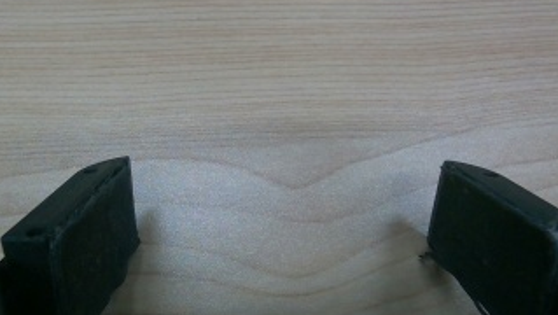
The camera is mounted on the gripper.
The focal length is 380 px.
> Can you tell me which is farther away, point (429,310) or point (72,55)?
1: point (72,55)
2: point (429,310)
1: point (72,55)
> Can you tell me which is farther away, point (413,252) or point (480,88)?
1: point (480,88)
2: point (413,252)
1: point (480,88)
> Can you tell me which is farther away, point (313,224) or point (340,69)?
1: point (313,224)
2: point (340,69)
2: point (340,69)
